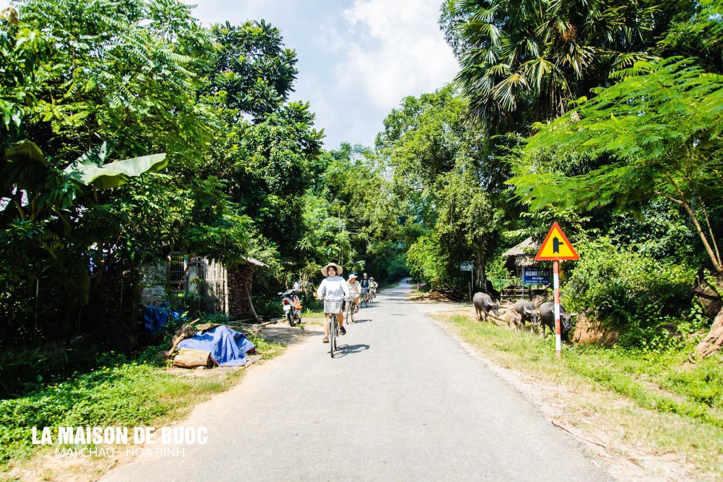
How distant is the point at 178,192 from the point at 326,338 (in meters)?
4.63

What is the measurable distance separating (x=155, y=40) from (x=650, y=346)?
1099cm

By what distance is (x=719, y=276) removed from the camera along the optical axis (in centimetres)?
712

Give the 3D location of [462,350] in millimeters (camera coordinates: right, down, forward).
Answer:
(2307, 2500, 9000)

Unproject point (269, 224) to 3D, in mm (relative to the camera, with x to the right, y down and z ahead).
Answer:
(-4282, -794, 18484)

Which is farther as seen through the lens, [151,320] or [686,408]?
[151,320]

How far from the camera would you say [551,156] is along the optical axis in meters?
13.3

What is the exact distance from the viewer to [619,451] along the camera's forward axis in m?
3.75

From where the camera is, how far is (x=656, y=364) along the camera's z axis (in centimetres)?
671

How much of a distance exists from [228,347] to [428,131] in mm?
18523

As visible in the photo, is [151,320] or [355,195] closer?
[151,320]

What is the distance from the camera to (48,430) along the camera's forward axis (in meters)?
4.06

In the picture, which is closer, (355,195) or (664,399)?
(664,399)

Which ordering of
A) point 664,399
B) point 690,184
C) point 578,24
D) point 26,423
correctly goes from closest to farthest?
point 26,423
point 664,399
point 690,184
point 578,24

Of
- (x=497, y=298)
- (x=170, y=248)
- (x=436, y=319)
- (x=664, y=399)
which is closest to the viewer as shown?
(x=664, y=399)

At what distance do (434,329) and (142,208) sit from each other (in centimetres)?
920

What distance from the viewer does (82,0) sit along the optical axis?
6.50 meters

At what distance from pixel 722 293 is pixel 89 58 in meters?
11.6

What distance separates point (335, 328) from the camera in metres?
8.30

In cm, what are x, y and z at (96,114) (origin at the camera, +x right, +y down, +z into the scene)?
(-459, -220, 684)

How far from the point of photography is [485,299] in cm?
1446

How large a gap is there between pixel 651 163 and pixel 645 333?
3706 millimetres

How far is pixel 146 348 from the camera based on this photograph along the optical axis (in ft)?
26.6
